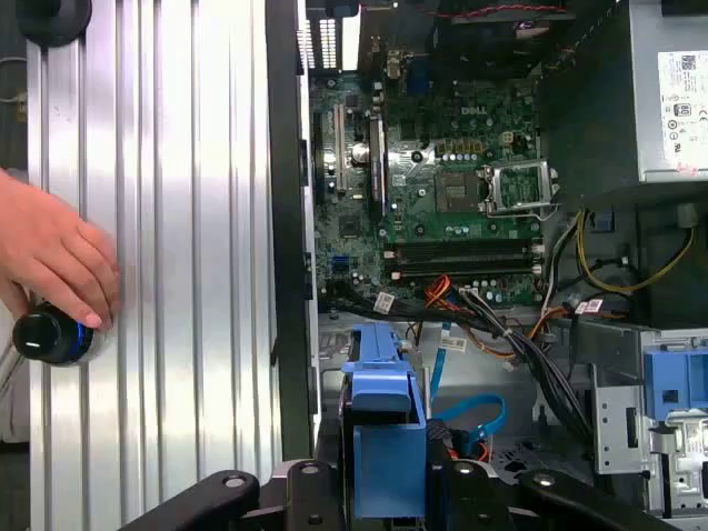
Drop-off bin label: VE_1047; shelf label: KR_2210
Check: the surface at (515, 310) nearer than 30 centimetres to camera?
No
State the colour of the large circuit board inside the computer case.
The circuit board is green.
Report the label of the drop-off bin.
VE_1047
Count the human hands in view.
There is one human hand in view.
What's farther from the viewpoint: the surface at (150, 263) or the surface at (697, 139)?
Probably the surface at (150, 263).
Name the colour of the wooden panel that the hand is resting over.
It's ridged metal, not wood, and silver.
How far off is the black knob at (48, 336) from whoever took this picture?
That's 40.3 centimetres.
